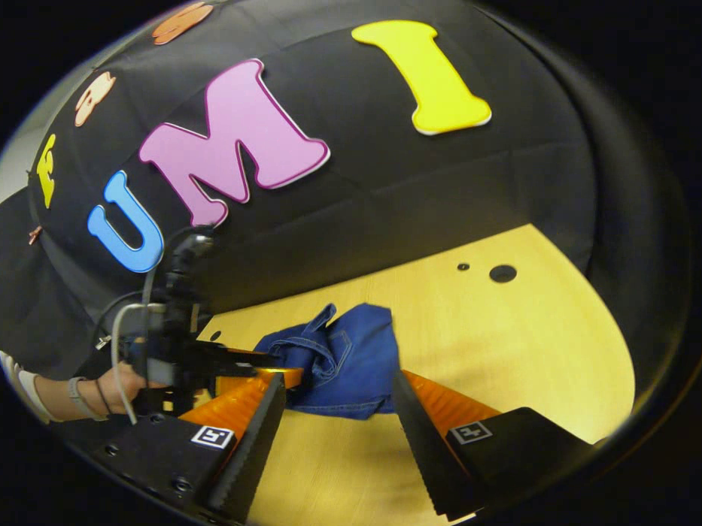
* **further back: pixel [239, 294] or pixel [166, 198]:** pixel [239, 294]
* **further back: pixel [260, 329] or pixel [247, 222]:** pixel [260, 329]
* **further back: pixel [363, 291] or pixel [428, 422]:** pixel [363, 291]
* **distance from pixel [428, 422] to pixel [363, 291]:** 50 cm
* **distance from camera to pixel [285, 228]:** 51 cm
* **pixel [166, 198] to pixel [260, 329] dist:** 48 cm
